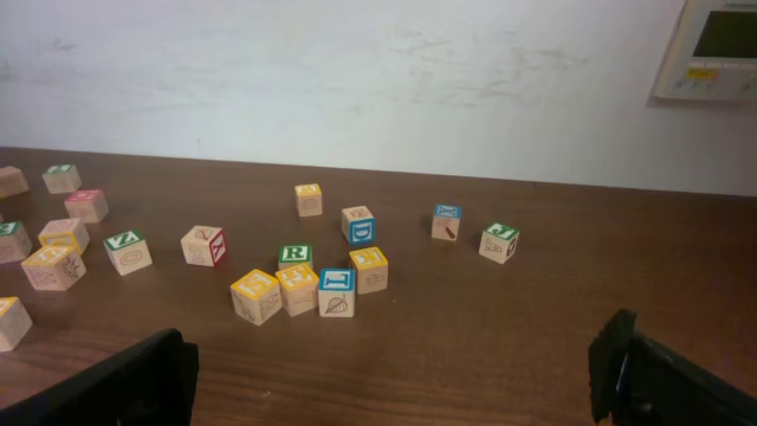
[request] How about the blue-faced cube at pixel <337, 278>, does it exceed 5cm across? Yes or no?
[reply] no
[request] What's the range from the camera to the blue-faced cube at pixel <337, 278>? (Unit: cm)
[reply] The camera is 34.0cm from the blue-faced cube at pixel <337, 278>.
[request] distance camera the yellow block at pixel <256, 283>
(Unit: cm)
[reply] About 33.2cm from the camera.
